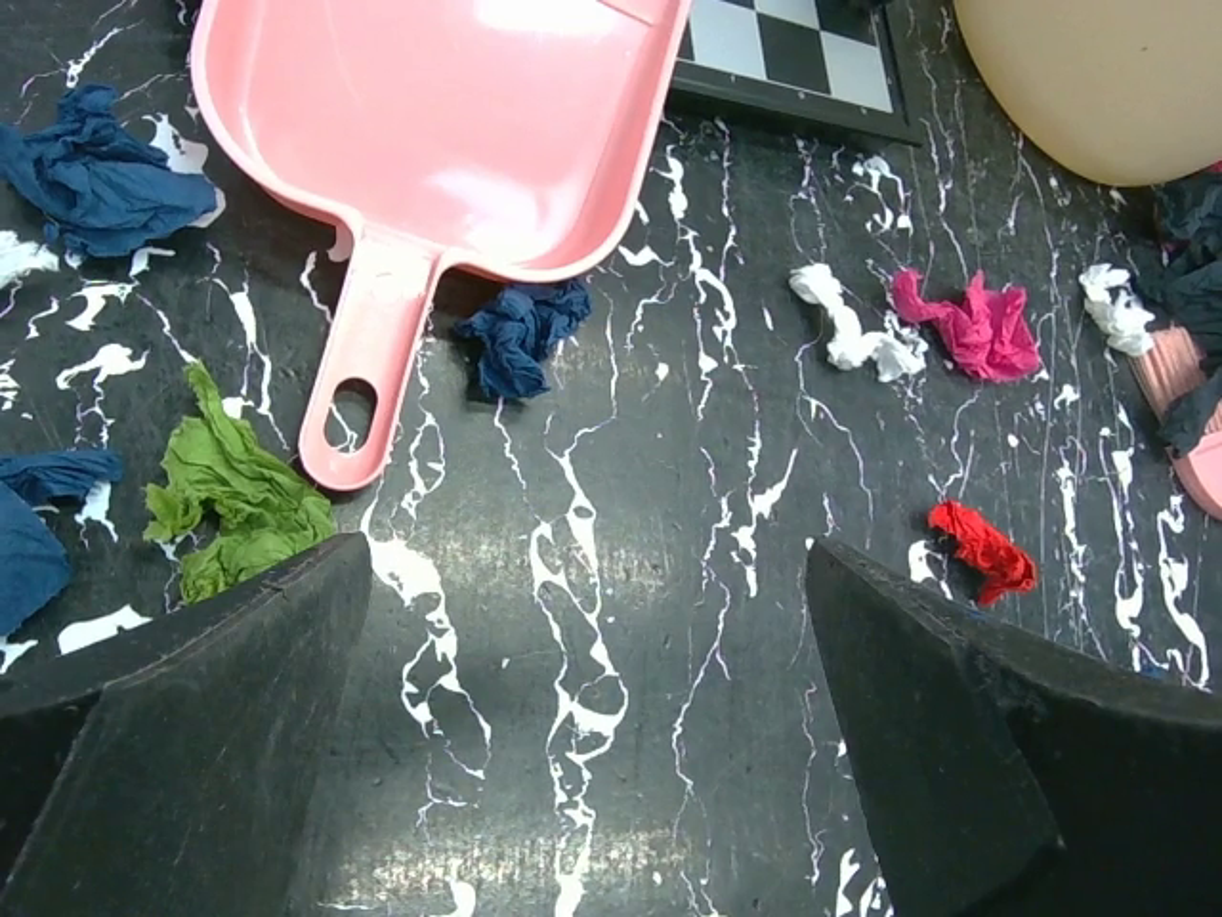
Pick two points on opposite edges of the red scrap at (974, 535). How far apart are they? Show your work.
Actual size: about 4.4 cm
Endpoints: (952, 501), (1011, 592)
Size in the image = sqrt((1011 - 952)^2 + (592 - 501)^2) = 108 px
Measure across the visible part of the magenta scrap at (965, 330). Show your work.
Actual size: about 4.0 cm
Endpoints: (964, 373), (967, 285)
Size in the image = sqrt((967 - 964)^2 + (373 - 285)^2) = 88 px
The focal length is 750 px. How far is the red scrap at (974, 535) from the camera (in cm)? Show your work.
Depth = focal length * actual size / size in the image = 750 * 4.4 / 108 = 30.6 cm
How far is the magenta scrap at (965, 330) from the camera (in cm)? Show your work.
Depth = focal length * actual size / size in the image = 750 * 4.0 / 88 = 34.1 cm
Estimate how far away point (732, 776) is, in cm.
25.9
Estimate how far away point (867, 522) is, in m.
0.309
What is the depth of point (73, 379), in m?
0.209
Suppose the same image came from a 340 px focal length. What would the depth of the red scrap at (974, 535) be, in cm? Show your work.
Depth = focal length * actual size / size in the image = 340 * 4.4 / 108 = 13.9 cm
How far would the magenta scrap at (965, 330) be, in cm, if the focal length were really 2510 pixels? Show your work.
Depth = focal length * actual size / size in the image = 2510 * 4.0 / 88 = 114.1 cm
